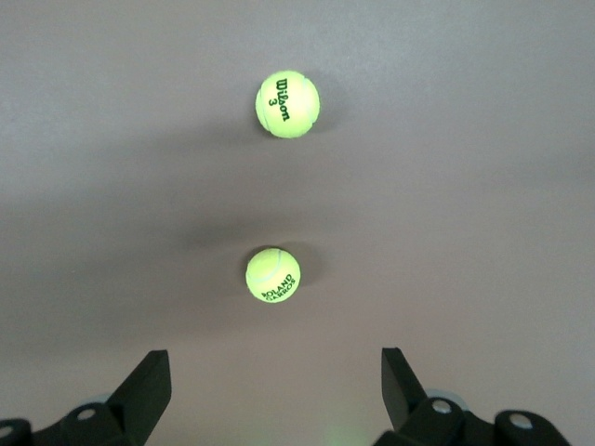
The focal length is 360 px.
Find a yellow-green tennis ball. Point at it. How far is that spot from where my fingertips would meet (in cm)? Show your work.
Where the fingertips would meet: pixel (276, 355), depth ≈ 16.4 cm
Yellow-green tennis ball: pixel (288, 101), depth ≈ 36.6 cm
Forward = object depth - fingertip depth = 36.6 - 16.4 = 20.2 cm
Right of the fingertips ≈ 0.0 cm
Down from the fingertips ≈ -18.5 cm
Distance = √(forward² + right² + down²) = √(20.2² + 0.0² + (-18.5)²) = 27.4 cm
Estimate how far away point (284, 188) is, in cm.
45.2
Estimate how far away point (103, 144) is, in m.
0.428
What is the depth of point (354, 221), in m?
0.468
